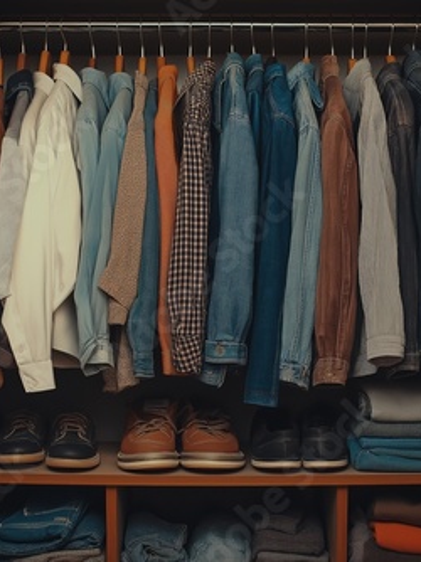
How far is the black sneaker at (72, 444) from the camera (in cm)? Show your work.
Opposite edges: (72, 411), (72, 470)
True span parallel to the image plane ≈ 12.4 cm
Span in the image = 470 - 411 = 59 px
Focal length ≈ 780 px
Depth = focal length · true span / span in the image = 780 · 12.4 / 59 = 163.9 cm
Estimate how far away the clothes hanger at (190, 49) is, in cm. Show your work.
Opposite edges: (190, 24), (190, 74)
True span parallel to the image plane ≈ 11.5 cm
Span in the image = 74 - 24 = 50 px
Depth = focal length · true span / span in the image = 780 · 11.5 / 50 = 179.4 cm
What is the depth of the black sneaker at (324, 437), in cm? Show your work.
Opposite edges: (324, 404), (324, 471)
True span parallel to the image plane ≈ 14.0 cm
Span in the image = 471 - 404 = 67 px
Depth = focal length · true span / span in the image = 780 · 14.0 / 67 = 163.0 cm
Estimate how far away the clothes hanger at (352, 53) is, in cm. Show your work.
Opposite edges: (352, 23), (348, 72)
True span parallel to the image plane ≈ 11.5 cm
Span in the image = √((352 - 348)² + (72 - 23)²) = 49 px
Depth = focal length · true span / span in the image = 780 · 11.5 / 49 = 183.1 cm
